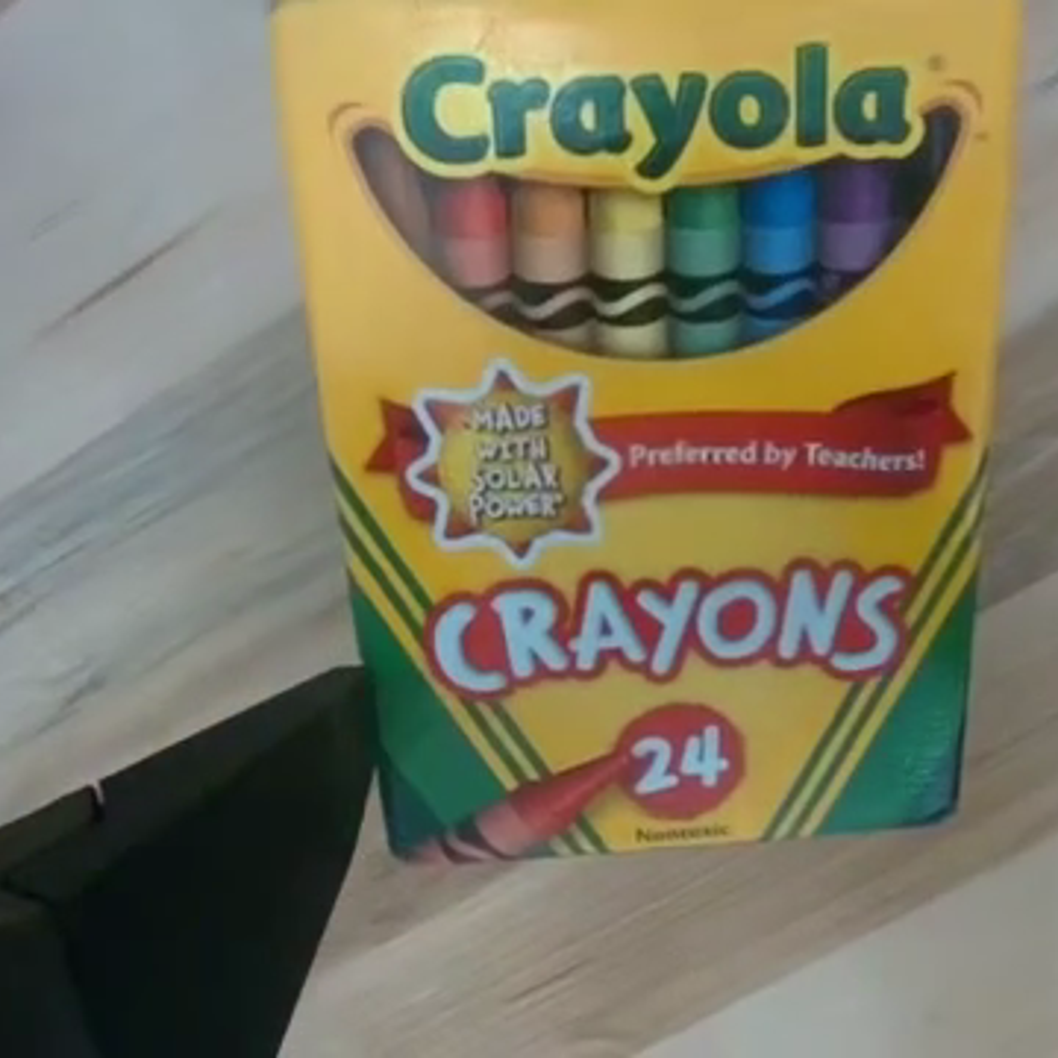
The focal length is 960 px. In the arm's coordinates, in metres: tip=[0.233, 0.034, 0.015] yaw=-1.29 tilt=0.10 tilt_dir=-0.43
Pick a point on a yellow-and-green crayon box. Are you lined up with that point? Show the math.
Yellow-and-green crayon box: pixel (650, 204)
Going straight down, the gripper lands at: (738, 697)
Offset right in the picture ≈ -0.010 m
Offset up in the picture ≈ 0.054 m
Picture right, in the arm's axes = (cos(yaw), sin(yaw)) = (cos(-1.29), sin(-1.29)) = (0.277, -0.961)
Picture up, in the arm's axes = (-sin(yaw), cos(yaw)) = (0.961, 0.277)
Move = offset right · picture right + offset up · picture up = -0.010 · (0.277, -0.961) + 0.054 · (0.961, 0.277) = (0.049, 0.025) m
New position = tip + move = (0.233, 0.034) + (0.049, 0.025) = (0.282, 0.059) m
Length of the move = √(0.049² + 0.025²) = 0.055 m
Lined up (within 0.02 m)? 0.055 ≥ 0.02, so no
